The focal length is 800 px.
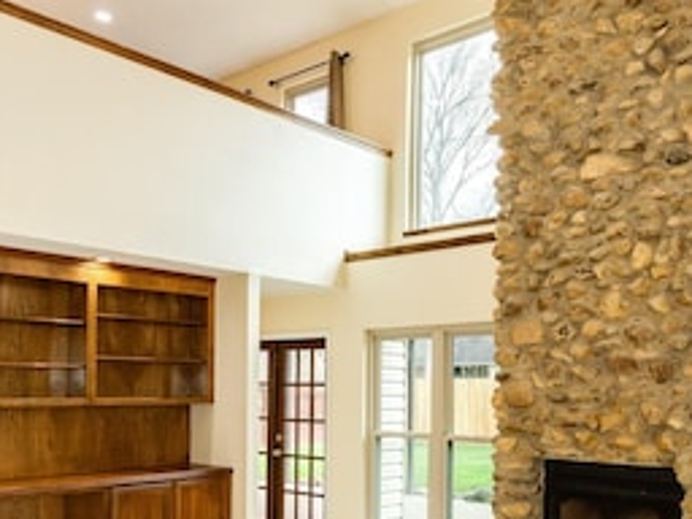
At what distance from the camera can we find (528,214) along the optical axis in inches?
223

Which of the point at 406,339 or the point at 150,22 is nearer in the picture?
the point at 406,339

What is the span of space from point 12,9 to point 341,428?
4.05m

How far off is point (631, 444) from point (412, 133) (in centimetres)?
370

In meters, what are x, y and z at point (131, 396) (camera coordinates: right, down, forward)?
(-1.70, 1.10, 6.26)

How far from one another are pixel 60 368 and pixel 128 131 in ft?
5.94

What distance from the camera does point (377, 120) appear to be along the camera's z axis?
306 inches

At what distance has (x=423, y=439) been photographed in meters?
6.57

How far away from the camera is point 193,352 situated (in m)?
6.67

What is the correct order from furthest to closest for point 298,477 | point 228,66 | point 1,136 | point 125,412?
point 228,66
point 298,477
point 125,412
point 1,136

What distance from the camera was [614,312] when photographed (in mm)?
5098

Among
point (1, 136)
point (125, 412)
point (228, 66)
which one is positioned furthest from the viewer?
point (228, 66)

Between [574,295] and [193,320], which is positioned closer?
[574,295]

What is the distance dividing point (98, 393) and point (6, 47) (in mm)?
2529

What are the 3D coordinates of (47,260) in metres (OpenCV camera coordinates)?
(-2.04, 0.04, 5.57)

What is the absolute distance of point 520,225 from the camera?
225 inches

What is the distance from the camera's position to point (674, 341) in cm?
481

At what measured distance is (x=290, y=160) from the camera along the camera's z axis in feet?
21.7

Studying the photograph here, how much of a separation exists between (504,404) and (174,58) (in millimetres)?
5593

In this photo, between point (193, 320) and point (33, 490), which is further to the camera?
point (193, 320)

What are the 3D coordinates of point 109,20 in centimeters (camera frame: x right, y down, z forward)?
(-233, -230, 841)

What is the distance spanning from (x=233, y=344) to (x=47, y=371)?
1402 millimetres

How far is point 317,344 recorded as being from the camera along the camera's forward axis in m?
7.46
